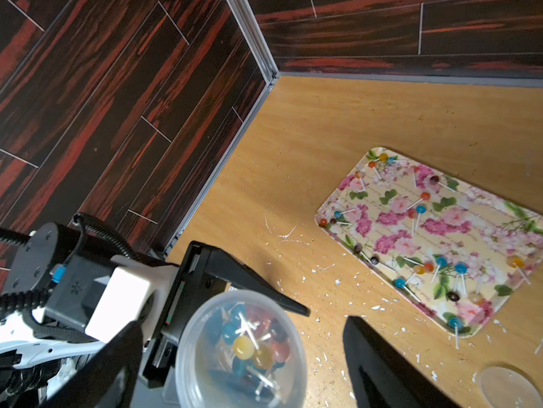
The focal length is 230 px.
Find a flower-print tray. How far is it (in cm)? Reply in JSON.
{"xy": [473, 228], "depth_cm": 38.0}
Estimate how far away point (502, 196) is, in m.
0.380
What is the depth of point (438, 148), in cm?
45.7
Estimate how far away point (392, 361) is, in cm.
7.2
